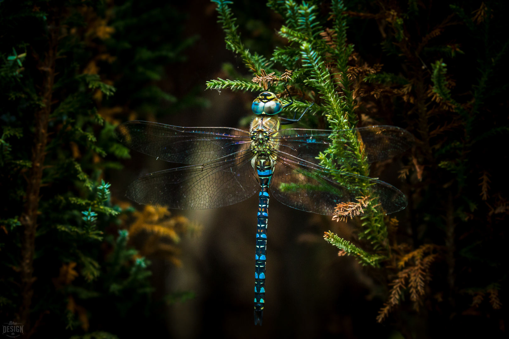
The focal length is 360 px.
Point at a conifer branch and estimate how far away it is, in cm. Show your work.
Pixel: (37, 176)
Endpoints: (22, 320), (52, 23)
Size in pixels = √((52 − 22)² + (320 − 23)²) = 299 px
Physical size ≈ 9.3 cm
Distance from the camera = focal length × physical size ÷ size in pixels = 360 × 9.3 ÷ 299 = 11.2 cm
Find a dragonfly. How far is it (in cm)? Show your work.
Pixel: (260, 169)
Endpoints: (118, 138), (405, 197)
Size in pixels = √((405 − 118)² + (197 − 138)²) = 293 px
Physical size ≈ 8.7 cm
Distance from the camera = focal length × physical size ÷ size in pixels = 360 × 8.7 ÷ 293 = 10.7 cm
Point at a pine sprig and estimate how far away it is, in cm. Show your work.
Pixel: (352, 250)
Endpoints: (324, 234), (379, 264)
Size in pixels = √((379 − 324)² + (264 − 234)²) = 63 px
Physical size ≈ 1.6 cm
Distance from the camera = focal length × physical size ÷ size in pixels = 360 × 1.6 ÷ 63 = 9.1 cm
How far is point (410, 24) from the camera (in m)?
0.098
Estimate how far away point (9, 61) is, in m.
0.100
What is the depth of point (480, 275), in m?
0.101
